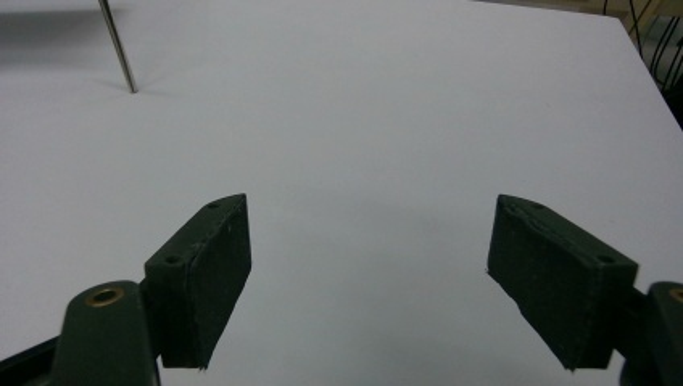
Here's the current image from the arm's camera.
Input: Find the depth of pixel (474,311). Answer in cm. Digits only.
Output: 14.3
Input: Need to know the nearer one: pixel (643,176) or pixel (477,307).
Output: pixel (477,307)
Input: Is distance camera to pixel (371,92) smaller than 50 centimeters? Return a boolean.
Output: True
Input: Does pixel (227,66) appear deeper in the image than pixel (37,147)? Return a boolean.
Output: True
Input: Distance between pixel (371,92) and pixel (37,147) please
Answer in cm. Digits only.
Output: 21.9
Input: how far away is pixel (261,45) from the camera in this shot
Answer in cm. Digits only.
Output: 31.3
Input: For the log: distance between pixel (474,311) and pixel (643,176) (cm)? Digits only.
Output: 14.4
